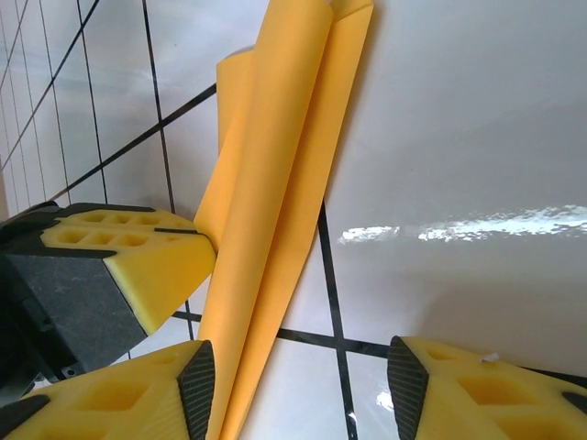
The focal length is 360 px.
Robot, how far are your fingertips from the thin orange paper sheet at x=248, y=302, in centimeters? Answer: 3.8
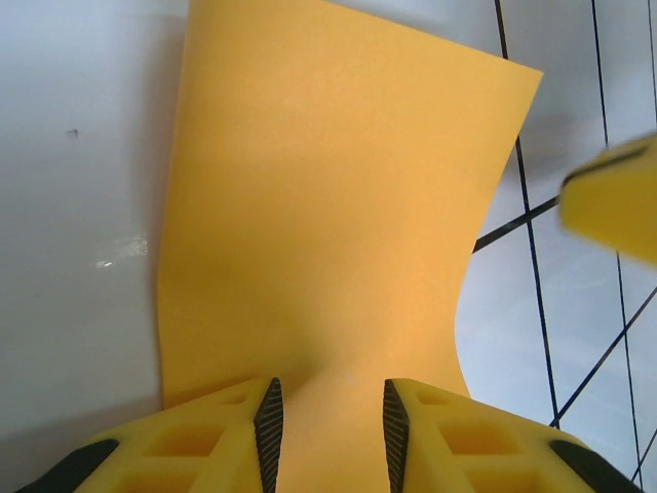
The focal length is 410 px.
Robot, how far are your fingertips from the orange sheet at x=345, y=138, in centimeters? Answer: 5.9
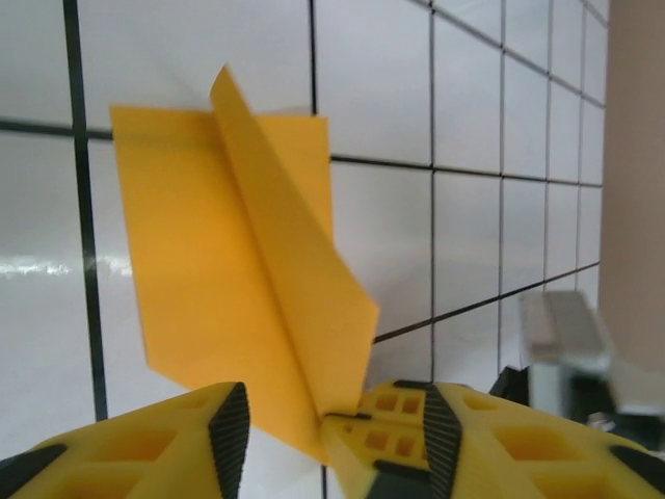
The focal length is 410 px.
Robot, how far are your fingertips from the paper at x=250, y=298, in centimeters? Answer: 9.1
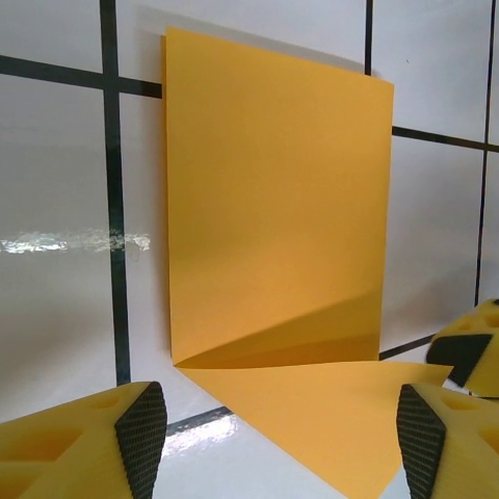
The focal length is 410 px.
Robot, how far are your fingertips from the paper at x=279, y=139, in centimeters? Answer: 8.3
